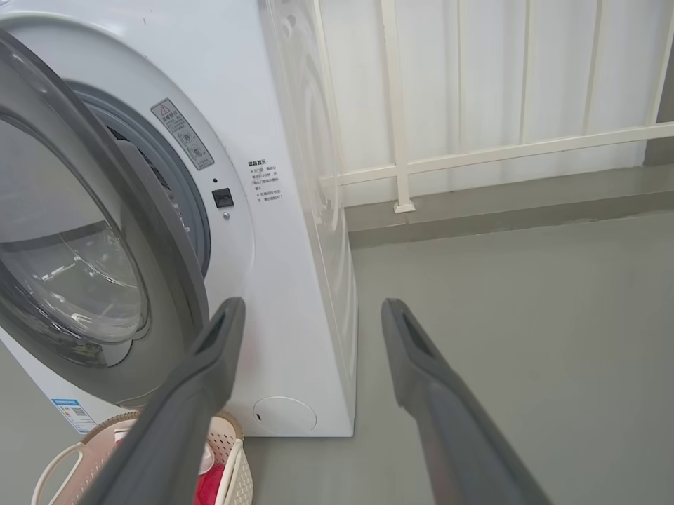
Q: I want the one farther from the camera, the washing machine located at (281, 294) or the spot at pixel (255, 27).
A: The washing machine located at (281, 294) is further away.
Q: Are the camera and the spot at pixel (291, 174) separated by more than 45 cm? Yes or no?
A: No
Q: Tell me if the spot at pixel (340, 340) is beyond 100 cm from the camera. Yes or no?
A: No
